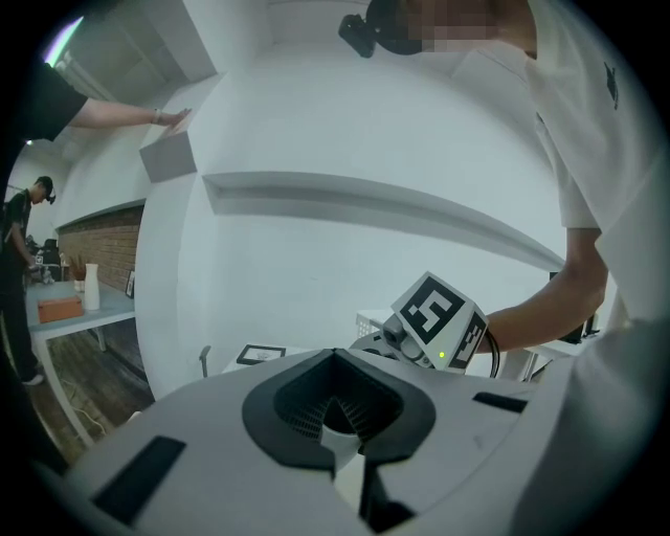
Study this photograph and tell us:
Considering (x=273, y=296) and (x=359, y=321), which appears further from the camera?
(x=273, y=296)

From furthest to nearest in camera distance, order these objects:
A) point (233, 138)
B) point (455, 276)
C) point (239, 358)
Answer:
point (455, 276) > point (233, 138) > point (239, 358)

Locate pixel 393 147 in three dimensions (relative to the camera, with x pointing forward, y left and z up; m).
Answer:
(0.641, -0.287, 0.586)

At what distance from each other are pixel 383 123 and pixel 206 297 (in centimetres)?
134.6

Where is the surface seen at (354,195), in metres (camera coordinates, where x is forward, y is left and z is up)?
(0.774, -0.103, 0.369)

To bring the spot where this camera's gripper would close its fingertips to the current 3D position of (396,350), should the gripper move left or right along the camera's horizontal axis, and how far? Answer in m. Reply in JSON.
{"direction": "right", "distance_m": 0.064}

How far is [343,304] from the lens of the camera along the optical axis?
774mm

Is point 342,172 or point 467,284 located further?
point 467,284

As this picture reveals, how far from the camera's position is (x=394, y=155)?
25.17 inches

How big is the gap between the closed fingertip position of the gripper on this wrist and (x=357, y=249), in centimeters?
69.1

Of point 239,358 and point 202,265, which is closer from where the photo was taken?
point 239,358

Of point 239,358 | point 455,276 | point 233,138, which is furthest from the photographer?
point 455,276

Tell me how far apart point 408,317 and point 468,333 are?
0.191 ft

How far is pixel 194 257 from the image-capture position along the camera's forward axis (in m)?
0.631

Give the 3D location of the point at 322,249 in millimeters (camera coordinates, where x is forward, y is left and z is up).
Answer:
(768, 57, 83)

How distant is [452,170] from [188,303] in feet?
5.014

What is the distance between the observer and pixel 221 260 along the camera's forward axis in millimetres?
740

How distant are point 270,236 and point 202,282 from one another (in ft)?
1.485

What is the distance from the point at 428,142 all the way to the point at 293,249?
0.939 meters

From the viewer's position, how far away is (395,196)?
73.0cm

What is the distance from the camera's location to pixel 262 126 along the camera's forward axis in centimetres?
60.1

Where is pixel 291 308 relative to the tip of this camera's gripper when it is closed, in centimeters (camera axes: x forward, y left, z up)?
(64.8, 22.1, -15.5)

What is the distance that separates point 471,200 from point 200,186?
141.9 cm

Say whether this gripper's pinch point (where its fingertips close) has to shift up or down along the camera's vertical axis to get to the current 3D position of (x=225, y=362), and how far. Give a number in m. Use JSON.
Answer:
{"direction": "down", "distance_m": 0.510}

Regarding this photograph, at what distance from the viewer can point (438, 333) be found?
0.115 metres

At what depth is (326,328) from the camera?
0.767 meters

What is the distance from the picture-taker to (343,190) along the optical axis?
2.416ft
